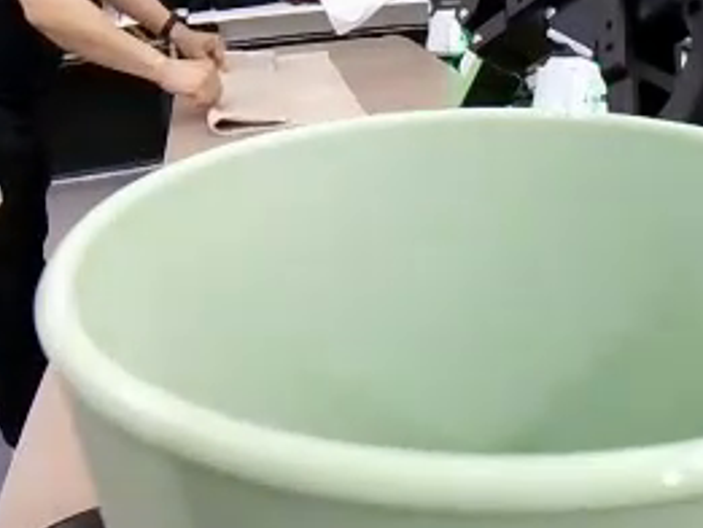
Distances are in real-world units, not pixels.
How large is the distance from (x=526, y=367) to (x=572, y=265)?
0.053ft

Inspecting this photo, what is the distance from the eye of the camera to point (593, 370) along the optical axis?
130 mm

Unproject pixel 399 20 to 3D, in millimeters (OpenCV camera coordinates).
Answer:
(161, -893, 3505)

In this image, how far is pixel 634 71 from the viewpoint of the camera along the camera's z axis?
0.32 m

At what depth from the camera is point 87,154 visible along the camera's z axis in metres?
4.20

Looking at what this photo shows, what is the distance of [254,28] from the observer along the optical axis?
3662 mm

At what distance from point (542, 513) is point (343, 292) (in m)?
0.07

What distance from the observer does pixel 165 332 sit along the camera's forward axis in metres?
0.11

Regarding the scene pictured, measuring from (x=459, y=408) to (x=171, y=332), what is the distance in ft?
0.15

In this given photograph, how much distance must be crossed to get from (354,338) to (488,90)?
288mm

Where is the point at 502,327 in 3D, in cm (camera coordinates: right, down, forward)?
(2.1, 0.9, 13.2)

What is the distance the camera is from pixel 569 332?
0.13 metres

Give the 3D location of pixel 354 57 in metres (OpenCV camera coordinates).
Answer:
(-0.001, -0.495, 2.320)

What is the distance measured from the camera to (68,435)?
1.740ft

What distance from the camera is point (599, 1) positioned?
1.093ft

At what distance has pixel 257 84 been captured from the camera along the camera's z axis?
2.08 meters

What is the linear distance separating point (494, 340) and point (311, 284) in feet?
0.09
